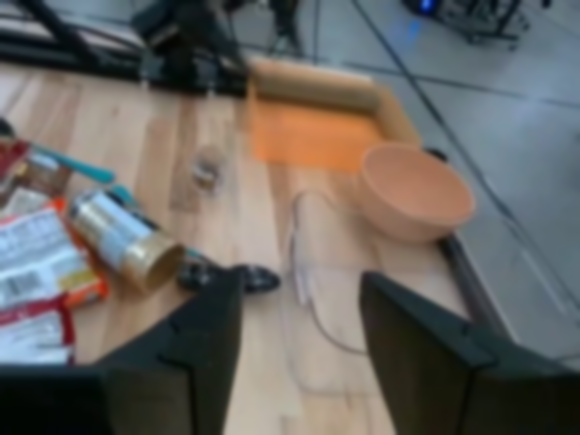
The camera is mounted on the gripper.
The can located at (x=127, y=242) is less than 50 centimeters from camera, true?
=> yes
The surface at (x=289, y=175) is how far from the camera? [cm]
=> 56.8
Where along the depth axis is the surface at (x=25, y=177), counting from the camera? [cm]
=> 41.0
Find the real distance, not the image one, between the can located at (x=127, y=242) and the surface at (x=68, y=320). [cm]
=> 8.6
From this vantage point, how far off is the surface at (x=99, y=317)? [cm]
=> 35.0
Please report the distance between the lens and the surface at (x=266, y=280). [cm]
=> 40.0
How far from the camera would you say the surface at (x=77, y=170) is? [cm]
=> 46.3
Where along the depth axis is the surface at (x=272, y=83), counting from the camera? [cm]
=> 68.5
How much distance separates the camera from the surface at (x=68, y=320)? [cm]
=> 29.1
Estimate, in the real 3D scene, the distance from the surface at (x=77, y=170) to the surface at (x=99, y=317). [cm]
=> 20.4
